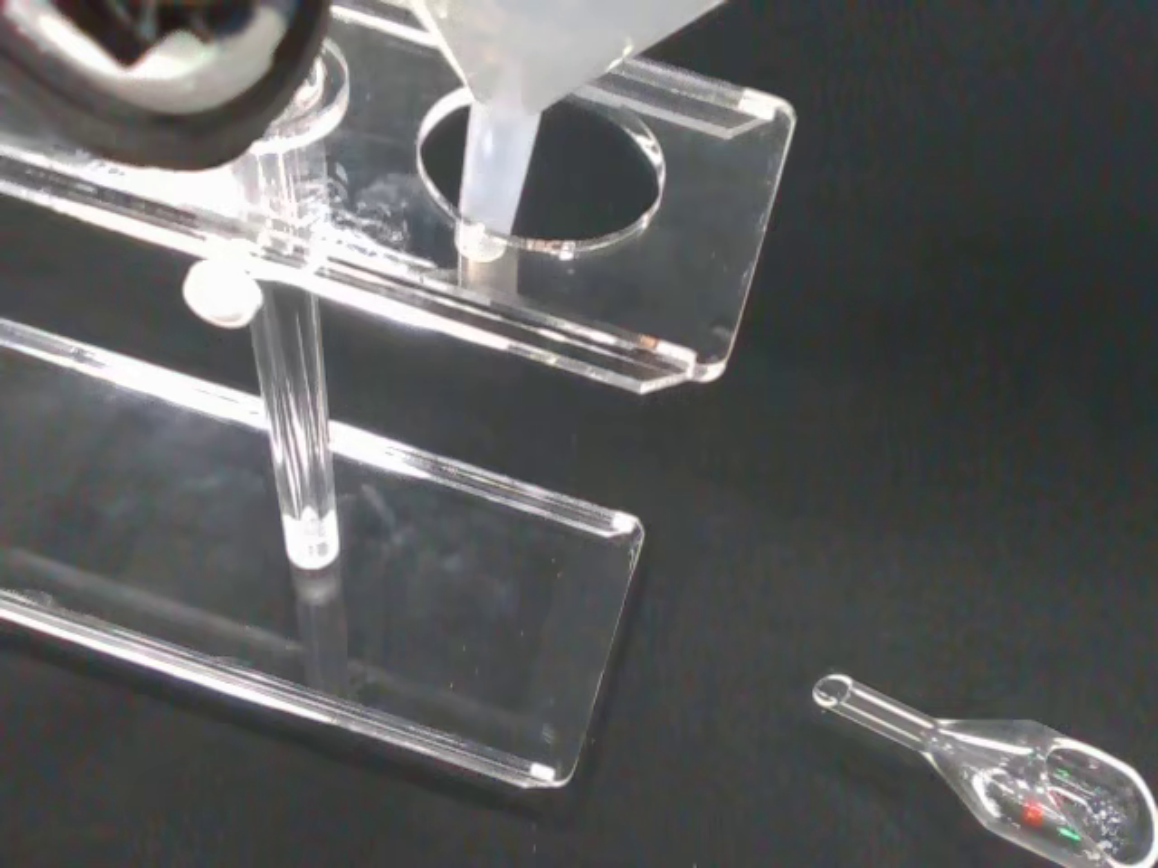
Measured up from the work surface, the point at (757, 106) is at 18.8 centimetres.
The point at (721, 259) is 18.8 centimetres above the work surface.
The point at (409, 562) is 0.0 centimetres above the work surface.
